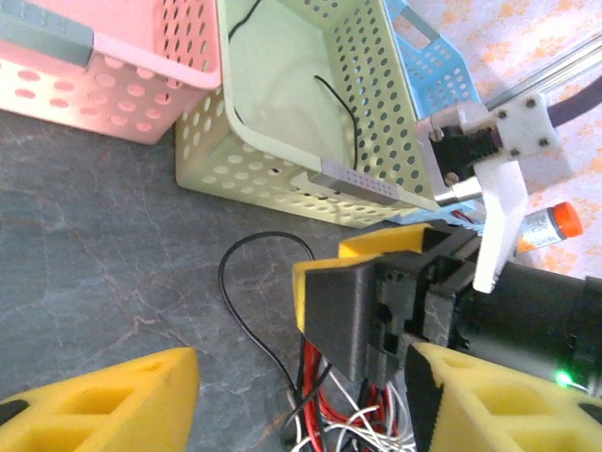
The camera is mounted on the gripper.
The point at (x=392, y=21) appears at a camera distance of 48.0 centimeters.
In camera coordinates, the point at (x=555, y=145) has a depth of 12.0 centimeters.
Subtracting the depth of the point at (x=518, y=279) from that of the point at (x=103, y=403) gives -8.1 centimeters.
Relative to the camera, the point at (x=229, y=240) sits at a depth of 26.3 centimeters.
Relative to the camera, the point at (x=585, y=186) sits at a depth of 65.4 centimeters.
